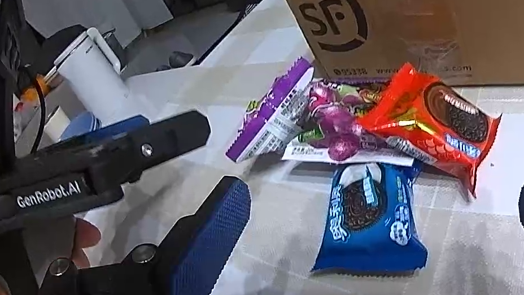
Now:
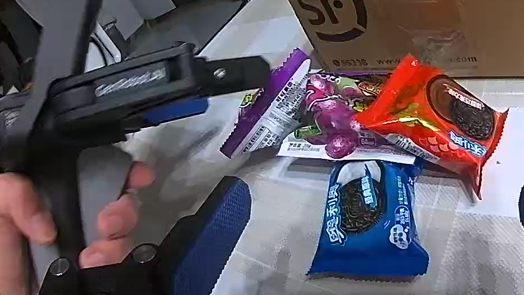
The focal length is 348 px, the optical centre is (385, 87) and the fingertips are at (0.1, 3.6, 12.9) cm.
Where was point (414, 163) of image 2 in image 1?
[413, 165]
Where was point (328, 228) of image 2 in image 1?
[331, 226]
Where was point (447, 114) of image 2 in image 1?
[444, 118]
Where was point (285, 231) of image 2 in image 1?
[289, 230]
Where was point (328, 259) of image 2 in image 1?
[331, 255]
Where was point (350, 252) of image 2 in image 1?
[352, 249]
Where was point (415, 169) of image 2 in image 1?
[413, 171]
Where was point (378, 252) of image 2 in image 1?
[379, 248]
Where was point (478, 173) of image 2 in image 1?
[473, 173]
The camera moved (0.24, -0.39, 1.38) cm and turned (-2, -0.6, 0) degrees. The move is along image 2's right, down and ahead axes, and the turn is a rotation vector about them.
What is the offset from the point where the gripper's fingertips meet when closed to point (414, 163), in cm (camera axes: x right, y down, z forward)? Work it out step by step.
Match in image 1: (413, 165)
Lens distortion: small
Corrected for the turn = (413, 165) rotated by (2, 0.6, 0) degrees = (416, 152)
Shift in y = 152 - 163 = -11 px
Pixels from centre = 152 - 87 = 65 px
Depth = (focal length · move down - pixels from centre · move ahead) / shift = (348 · (-0.39) - 65 · 1.38) / (-11) = (-135.72 - 89.7) / (-11) = -225.42 / (-11) = 20.5 cm
Right of the camera = (x - centre x) · depth / focal length = (414 - 385) · 20.5 / 348 = 1.7 cm
Down from the camera = (y - centre y) · depth / focal length = (163 - 87) · 20.5 / 348 = 4.5 cm
Offset = (right, down, depth) - fingertips = (1.7, 4.5, 20.5) - (0.1, 3.6, 12.9) = (1.6, 0.9, 7.6) cm
Between the fingers? no
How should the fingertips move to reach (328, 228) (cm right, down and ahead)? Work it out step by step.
Match in image 1: (331, 226)
Lens distortion: large, but it mostly cancels out here
Corrected for the turn = (331, 226) rotated by (2, 0.6, 0) degrees = (335, 212)
Shift in y = 212 - 228 = -16 px
Pixels from centre = 212 - 87 = 125 px
Depth = (focal length · move down - pixels from centre · move ahead) / shift = (348 · (-0.39) - 125 · 1.38) / (-16) = (-135.72 - 172.5) / (-16) = -308.22 / (-16) = 19.3 cm
Right of the camera ≈ -3.3 cm
Down from the camera ≈ 8.3 cm
Offset = (right, down, depth) - fingertips = (-3.3, 8.3, 19.3) - (0.1, 3.6, 12.9) = (-3.4, 4.7, 6.4) cm
Between the fingers? no
